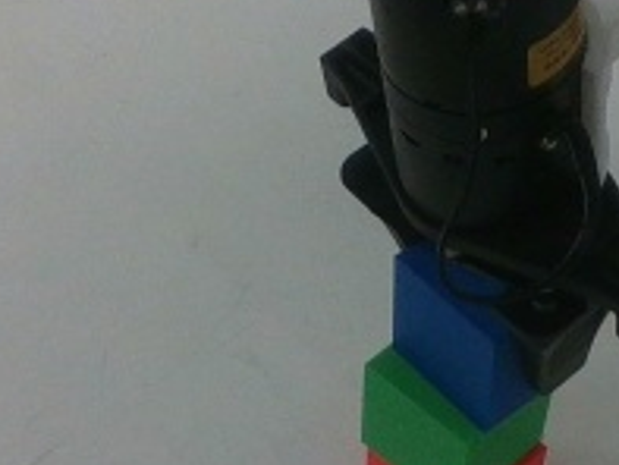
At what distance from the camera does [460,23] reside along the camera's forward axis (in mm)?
309

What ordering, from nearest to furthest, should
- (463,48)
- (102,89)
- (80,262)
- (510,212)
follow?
(463,48) → (510,212) → (80,262) → (102,89)

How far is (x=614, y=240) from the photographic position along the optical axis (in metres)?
0.38

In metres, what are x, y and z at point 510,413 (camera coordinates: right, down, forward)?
(0.069, 0.062, 0.480)

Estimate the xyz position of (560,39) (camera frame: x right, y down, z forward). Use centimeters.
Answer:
(5.7, -4.4, 32.1)

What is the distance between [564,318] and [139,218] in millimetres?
289

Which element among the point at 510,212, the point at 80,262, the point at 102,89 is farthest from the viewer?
the point at 102,89

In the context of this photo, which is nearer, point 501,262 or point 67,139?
point 501,262

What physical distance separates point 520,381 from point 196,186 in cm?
25.5

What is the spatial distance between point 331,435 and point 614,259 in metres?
0.24

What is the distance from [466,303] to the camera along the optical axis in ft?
1.43

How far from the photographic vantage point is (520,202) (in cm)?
37.0

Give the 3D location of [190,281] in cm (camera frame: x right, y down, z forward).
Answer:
(-5.3, 2.2, 64.5)

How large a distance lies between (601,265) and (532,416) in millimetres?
131

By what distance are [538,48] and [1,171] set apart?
0.42 metres

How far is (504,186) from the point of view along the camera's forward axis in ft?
1.18

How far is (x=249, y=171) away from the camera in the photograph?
687 millimetres

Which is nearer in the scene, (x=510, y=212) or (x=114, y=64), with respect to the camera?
(x=510, y=212)

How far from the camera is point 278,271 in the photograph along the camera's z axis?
25.52 inches

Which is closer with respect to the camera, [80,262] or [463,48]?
[463,48]

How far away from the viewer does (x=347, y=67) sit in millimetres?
426

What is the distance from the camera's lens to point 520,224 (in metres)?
0.38
